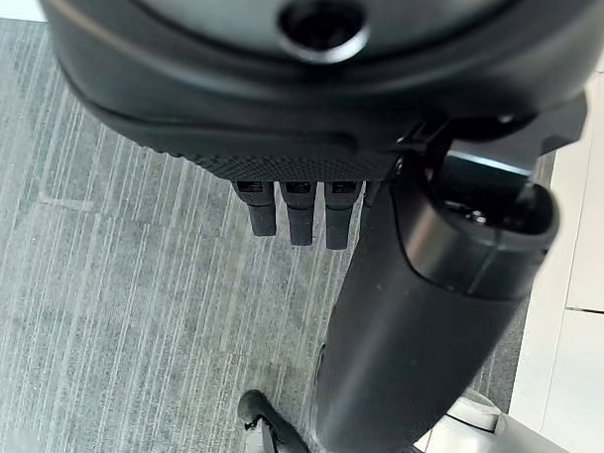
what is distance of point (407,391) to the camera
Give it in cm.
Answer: Approximately 7.2 cm.
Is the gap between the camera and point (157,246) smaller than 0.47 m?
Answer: No.
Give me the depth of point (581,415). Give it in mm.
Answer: Approximately 371 mm.
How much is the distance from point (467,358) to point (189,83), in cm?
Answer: Approximately 7.8 cm.
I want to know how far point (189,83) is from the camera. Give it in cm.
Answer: Approximately 5.0 cm.
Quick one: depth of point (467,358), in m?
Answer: Approximately 0.064 m.
